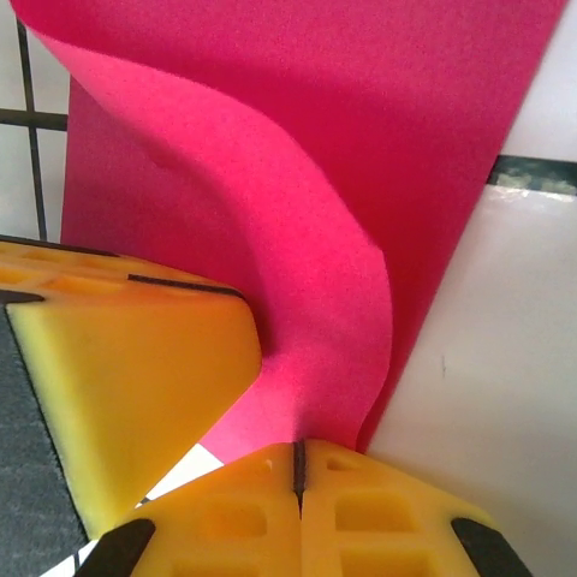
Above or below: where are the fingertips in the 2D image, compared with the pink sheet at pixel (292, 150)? The fingertips appear below the pink sheet at pixel (292, 150) in the 2D image.
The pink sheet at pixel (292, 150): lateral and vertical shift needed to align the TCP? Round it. 0 centimeters to the left and 6 centimeters up to line up with the pink sheet at pixel (292, 150).
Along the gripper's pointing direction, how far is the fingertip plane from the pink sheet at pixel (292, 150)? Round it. The pink sheet at pixel (292, 150): 1 centimeter.
